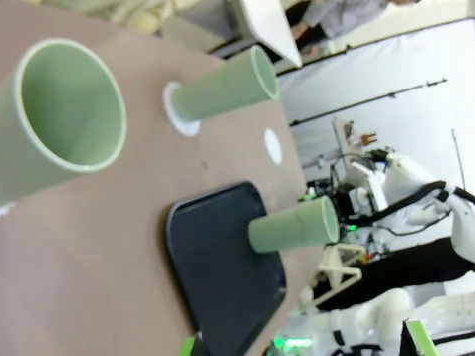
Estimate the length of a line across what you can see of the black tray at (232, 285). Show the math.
Physical span ≈ 26.3 cm
Edge pixels: (205, 195), (250, 343)
Span in the image = √((250 − 205)² + (343 − 195)²) = 155 px
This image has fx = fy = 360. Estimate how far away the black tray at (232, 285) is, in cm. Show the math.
Depth = focal length × physical span ÷ span in the image = 360 × 26.3 ÷ 155 = 61.1 cm
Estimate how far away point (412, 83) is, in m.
2.557
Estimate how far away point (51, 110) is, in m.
0.227
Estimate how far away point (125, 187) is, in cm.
42.9
